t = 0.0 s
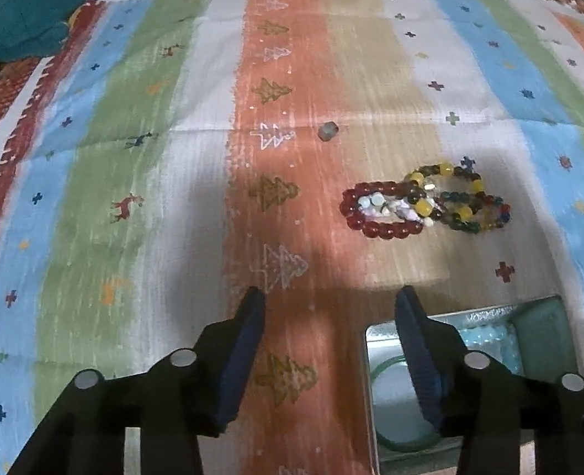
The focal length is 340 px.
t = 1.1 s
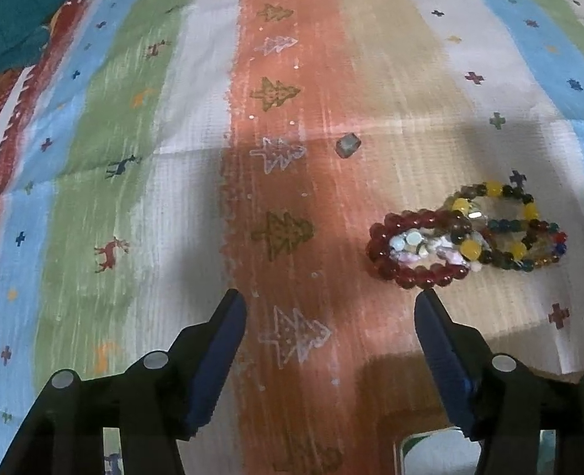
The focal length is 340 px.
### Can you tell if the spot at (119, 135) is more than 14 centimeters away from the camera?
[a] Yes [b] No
[a]

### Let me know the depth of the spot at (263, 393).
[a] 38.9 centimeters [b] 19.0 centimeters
[b]

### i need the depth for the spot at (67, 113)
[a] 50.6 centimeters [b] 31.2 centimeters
[b]

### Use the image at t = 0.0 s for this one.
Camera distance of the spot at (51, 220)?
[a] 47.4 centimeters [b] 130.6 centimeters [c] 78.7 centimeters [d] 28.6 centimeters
[d]

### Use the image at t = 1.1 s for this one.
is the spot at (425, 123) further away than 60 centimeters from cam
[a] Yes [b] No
[b]

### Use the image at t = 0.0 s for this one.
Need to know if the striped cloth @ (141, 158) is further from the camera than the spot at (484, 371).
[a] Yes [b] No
[a]

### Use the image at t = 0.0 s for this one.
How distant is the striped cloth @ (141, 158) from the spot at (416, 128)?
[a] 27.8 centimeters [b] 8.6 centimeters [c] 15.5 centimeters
[a]

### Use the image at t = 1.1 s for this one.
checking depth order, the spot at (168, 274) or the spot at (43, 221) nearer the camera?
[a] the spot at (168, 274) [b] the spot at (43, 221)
[a]

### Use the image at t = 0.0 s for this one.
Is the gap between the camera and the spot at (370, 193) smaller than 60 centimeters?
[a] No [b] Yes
[b]

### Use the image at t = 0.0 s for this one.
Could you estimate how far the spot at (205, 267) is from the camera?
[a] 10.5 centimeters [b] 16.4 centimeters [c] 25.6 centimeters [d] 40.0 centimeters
[c]

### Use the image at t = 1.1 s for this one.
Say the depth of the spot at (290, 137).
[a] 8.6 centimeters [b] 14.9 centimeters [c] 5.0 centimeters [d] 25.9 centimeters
[d]

